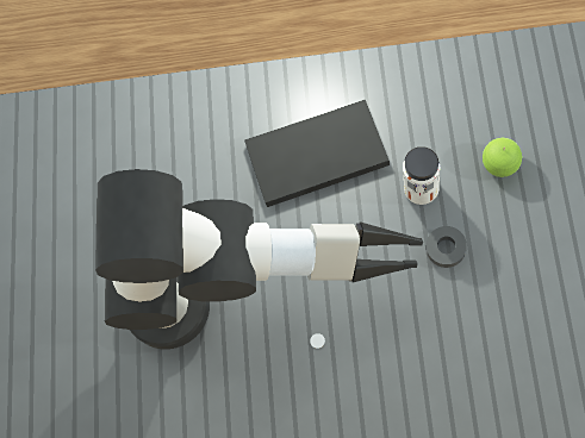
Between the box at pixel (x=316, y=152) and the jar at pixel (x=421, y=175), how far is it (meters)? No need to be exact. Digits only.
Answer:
0.2
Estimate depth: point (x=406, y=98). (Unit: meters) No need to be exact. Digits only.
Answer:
1.6
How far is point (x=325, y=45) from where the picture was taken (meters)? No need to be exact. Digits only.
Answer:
2.6
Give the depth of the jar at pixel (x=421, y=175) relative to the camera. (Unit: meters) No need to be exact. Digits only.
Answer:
1.4
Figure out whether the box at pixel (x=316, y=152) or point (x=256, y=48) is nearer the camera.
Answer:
box at pixel (x=316, y=152)
